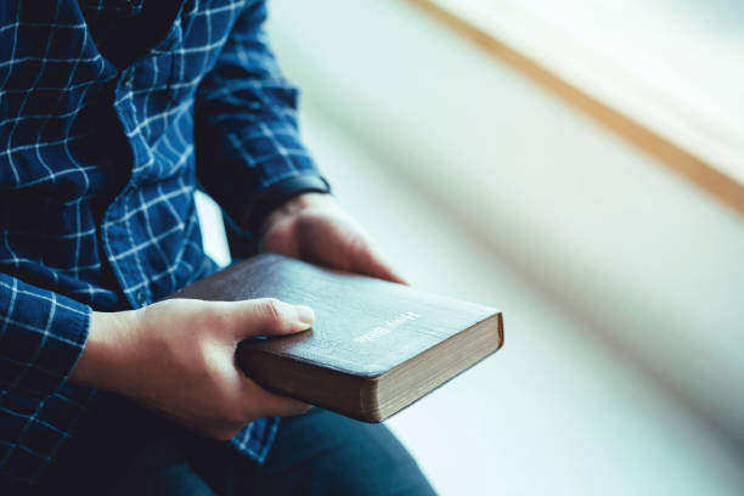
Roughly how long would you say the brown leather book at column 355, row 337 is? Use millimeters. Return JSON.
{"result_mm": 200}

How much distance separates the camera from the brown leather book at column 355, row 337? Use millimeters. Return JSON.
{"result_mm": 637}

